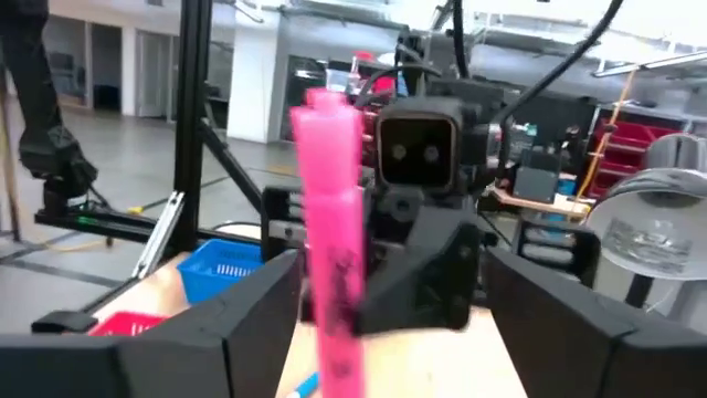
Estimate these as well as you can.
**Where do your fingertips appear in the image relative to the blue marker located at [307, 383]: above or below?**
In the image, the fingertips are above the blue marker located at [307, 383].

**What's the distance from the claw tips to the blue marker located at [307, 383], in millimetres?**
The blue marker located at [307, 383] is 323 mm away.

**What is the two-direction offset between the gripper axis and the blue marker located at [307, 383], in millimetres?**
The alignment correction needed for the blue marker located at [307, 383] in the tool frame is 61 mm to the left and 256 mm down.

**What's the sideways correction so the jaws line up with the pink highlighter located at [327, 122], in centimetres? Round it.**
2 cm to the left.

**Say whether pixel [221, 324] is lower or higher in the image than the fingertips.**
In the image, pixel [221, 324] appears lower than the fingertips.

